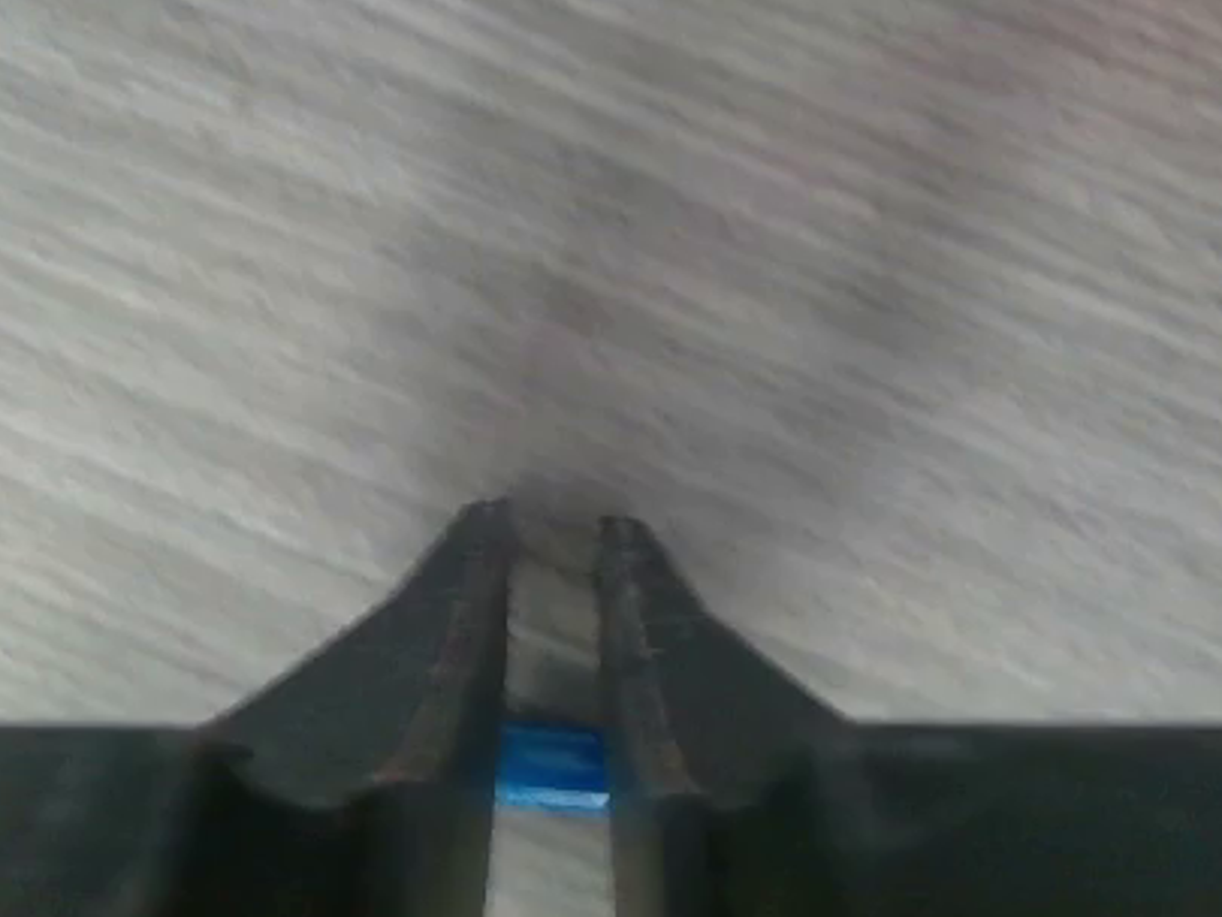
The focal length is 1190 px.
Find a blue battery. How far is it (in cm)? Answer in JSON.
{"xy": [550, 764], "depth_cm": 14.9}
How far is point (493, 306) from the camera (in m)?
0.149
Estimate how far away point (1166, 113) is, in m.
0.142
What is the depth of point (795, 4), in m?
0.143
